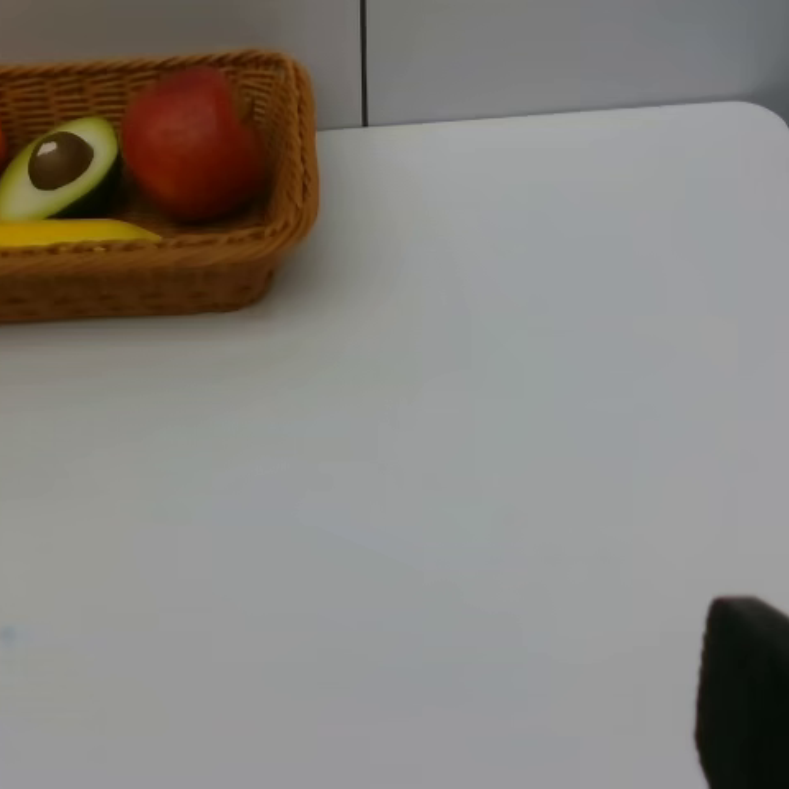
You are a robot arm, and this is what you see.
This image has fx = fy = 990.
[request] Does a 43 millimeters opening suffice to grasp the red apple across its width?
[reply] Nope
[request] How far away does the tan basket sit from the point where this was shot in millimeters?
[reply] 486 millimeters
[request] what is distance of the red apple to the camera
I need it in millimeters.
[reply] 534 millimeters
